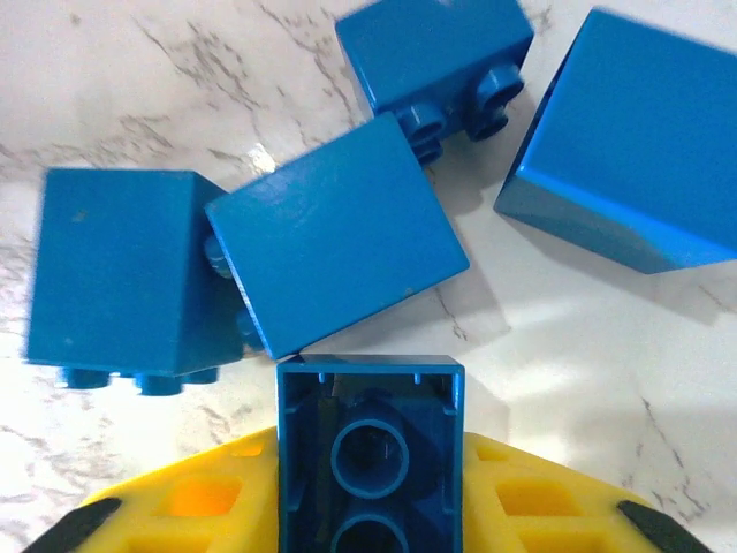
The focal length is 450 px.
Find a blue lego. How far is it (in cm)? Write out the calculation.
Location: (625, 173)
Opposite edges: (604, 255), (694, 42)
Size in pixels = sqrt((694 - 604)^2 + (255 - 42)^2) = 231 px
Physical size: about 4.1 cm
Distance from the camera = focal length * physical size / size in pixels = 450 * 4.1 / 231 = 8.0 cm
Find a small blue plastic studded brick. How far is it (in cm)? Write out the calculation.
Location: (339, 235)
Opposite edges: (239, 286), (431, 188)
Size in pixels = sqrt((431 - 239)^2 + (286 - 188)^2) = 216 px
Physical size: about 3.8 cm
Distance from the camera = focal length * physical size / size in pixels = 450 * 3.8 / 216 = 7.9 cm
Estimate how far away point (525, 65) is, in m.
0.110
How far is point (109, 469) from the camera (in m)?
0.113
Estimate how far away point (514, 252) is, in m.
0.106
